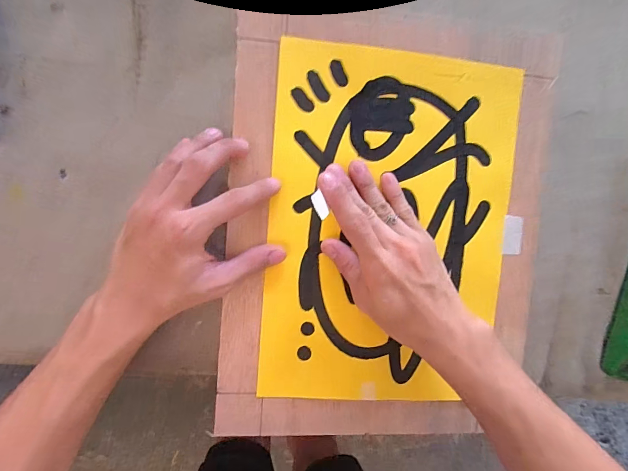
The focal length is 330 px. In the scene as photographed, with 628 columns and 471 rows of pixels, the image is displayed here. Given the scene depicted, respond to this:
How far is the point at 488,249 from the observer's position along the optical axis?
0.299m

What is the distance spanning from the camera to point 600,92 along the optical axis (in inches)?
12.04

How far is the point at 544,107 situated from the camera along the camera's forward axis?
0.296 m

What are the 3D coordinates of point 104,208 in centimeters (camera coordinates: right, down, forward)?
(-16.4, -2.1, 25.8)

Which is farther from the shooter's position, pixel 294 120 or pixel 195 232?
pixel 294 120

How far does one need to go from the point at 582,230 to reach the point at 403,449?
1152 mm

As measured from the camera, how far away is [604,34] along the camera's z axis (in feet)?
0.987

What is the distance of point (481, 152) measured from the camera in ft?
0.957

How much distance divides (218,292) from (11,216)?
168 millimetres

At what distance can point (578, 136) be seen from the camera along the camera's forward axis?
0.995ft

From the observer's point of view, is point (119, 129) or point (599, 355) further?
point (599, 355)

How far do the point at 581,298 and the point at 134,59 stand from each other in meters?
0.449

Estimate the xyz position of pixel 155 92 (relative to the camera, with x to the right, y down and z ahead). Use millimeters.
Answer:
(-125, -113, 262)

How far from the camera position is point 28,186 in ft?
0.823

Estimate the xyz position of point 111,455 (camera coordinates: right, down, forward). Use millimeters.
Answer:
(-626, 679, 1024)

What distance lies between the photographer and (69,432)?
21.1cm

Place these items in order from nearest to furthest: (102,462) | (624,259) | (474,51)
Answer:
(474,51)
(624,259)
(102,462)

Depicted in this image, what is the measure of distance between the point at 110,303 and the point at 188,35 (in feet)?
0.692

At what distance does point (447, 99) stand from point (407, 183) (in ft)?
0.260

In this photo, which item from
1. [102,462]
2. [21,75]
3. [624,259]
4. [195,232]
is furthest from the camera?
[102,462]

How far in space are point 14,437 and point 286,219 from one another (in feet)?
0.715

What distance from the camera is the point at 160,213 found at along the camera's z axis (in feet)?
0.734

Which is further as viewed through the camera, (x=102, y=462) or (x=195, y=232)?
(x=102, y=462)
